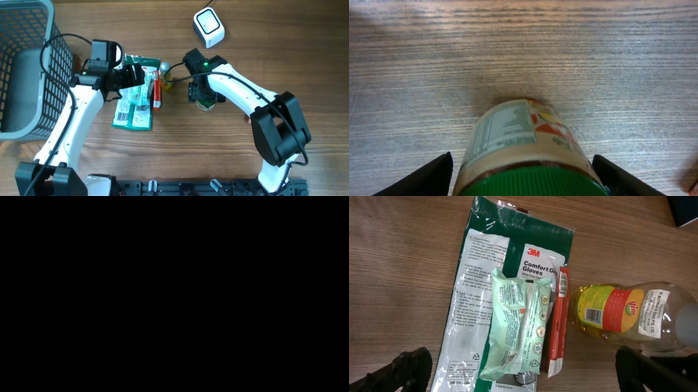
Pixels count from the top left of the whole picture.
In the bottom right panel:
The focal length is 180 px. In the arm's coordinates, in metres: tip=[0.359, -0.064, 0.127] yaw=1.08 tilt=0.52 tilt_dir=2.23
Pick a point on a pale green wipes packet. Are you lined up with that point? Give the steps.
Pale green wipes packet: at (515, 327)
Going straight down, the gripper lands at: (501, 325)
Offset right in the picture ~ 0.013 m
Offset up in the picture ~ 0.000 m
Picture right, in the arm's axes = (cos(yaw), sin(yaw)) = (cos(1.08), sin(1.08)) = (0.471, 0.882)
Picture up, in the arm's axes = (-sin(yaw), cos(yaw)) = (-0.882, 0.471)
Move = offset right * picture right + offset up * picture up = 0.013 * (0.471, 0.882) + 0.000 * (-0.882, 0.471) = (0.006, 0.011) m
Goal = tip + move = (0.359, -0.064) + (0.006, 0.011) = (0.365, -0.053) m
Distance to move = sqrt(0.006**2 + 0.011**2) = 0.013 m
Lined up (within 0.02 m)? 0.013 < 0.02, so yes
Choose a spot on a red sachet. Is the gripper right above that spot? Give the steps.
Red sachet: at (558, 321)
Going straight down, the gripper lands at: (501, 325)
Offset right in the picture ~ 0.077 m
Offset up in the picture ~ 0.000 m
Picture right, in the arm's axes = (cos(yaw), sin(yaw)) = (cos(1.08), sin(1.08)) = (0.471, 0.882)
Picture up, in the arm's axes = (-sin(yaw), cos(yaw)) = (-0.882, 0.471)
Move = offset right * picture right + offset up * picture up = 0.077 * (0.471, 0.882) + 0.000 * (-0.882, 0.471) = (0.036, 0.068) m
Goal = tip + move = (0.359, -0.064) + (0.036, 0.068) = (0.395, 0.004) m
Distance to move = sqrt(0.036**2 + 0.068**2) = 0.077 m
Lined up (within 0.02 m)? 0.077 >= 0.02, so no
